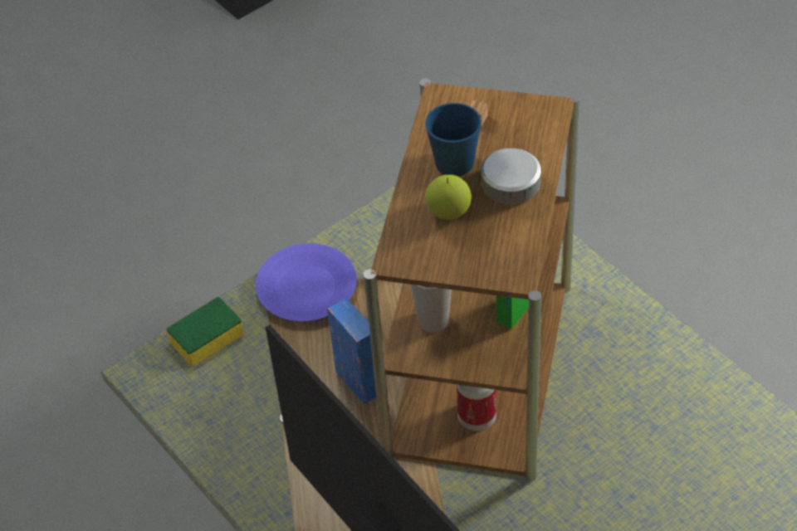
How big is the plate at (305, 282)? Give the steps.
True size ~ 17.4 cm
Edges: (256, 282), (355, 282)
Size in the image = 355 - 256 = 99 px
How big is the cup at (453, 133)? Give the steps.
True size ~ 10.4 cm
Edges: (453, 103), (453, 175)
Size in the image = 175 - 103 = 72 px
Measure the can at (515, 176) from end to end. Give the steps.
True size ~ 8.3 cm
Edges: (481, 176), (540, 176)
Size in the image = 540 - 481 = 59 px
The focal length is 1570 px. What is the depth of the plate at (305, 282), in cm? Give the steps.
Depth = focal length * true size / size in the image = 1570 * 17.4 / 99 = 275.9 cm
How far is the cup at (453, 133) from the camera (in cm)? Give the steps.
Depth = focal length * true size / size in the image = 1570 * 10.4 / 72 = 226.8 cm
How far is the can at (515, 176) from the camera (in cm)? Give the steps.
Depth = focal length * true size / size in the image = 1570 * 8.3 / 59 = 220.9 cm
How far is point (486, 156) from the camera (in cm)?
230.7
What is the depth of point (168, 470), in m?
3.277
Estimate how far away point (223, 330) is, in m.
2.649
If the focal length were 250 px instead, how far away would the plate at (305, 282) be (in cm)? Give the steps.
Depth = focal length * true size / size in the image = 250 * 17.4 / 99 = 43.9 cm
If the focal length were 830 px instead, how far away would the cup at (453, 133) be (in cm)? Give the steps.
Depth = focal length * true size / size in the image = 830 * 10.4 / 72 = 119.9 cm
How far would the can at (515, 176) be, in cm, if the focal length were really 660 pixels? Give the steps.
Depth = focal length * true size / size in the image = 660 * 8.3 / 59 = 92.8 cm
